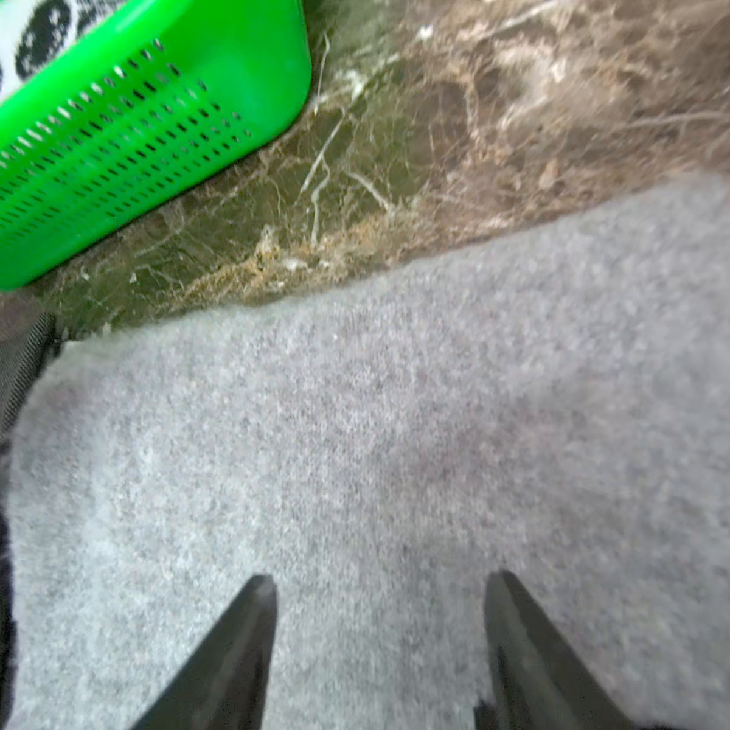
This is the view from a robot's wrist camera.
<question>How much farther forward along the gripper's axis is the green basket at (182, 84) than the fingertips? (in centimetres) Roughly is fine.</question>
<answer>16cm.</answer>
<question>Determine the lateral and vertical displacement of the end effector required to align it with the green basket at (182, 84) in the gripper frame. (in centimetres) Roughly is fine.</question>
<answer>9cm left and 11cm up.</answer>
